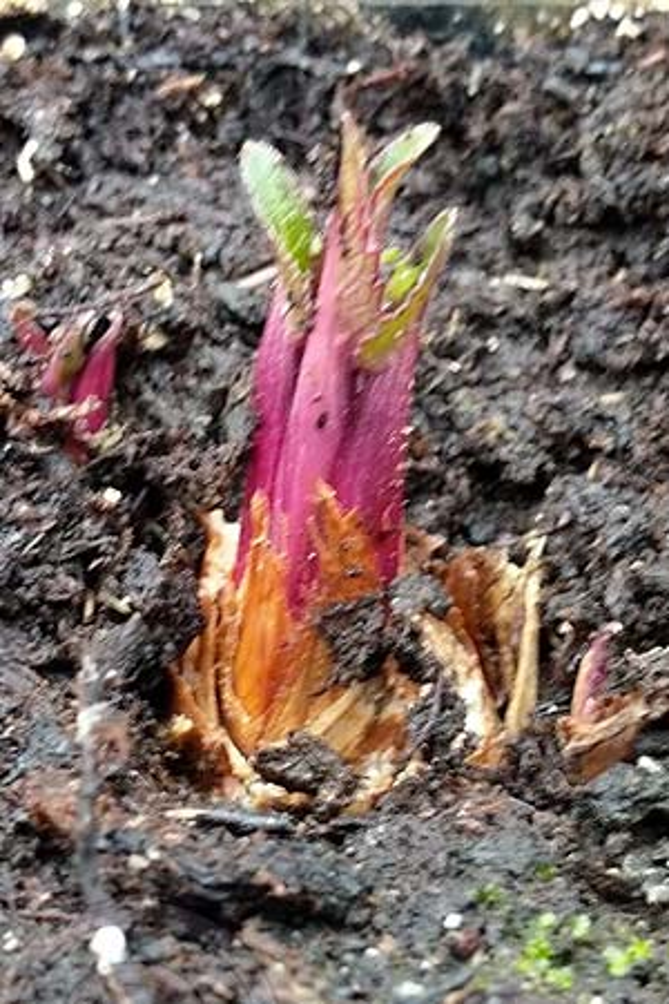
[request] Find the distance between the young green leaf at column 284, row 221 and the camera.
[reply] The camera is 31.8 cm from the young green leaf at column 284, row 221.
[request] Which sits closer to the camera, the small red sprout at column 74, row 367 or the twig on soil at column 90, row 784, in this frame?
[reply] It's the twig on soil.
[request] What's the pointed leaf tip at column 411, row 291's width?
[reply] 0.6 cm or so.
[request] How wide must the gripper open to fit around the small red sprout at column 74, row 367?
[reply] It measures about 1.2 cm.
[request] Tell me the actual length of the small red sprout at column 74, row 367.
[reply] 2.5 cm, roughly.
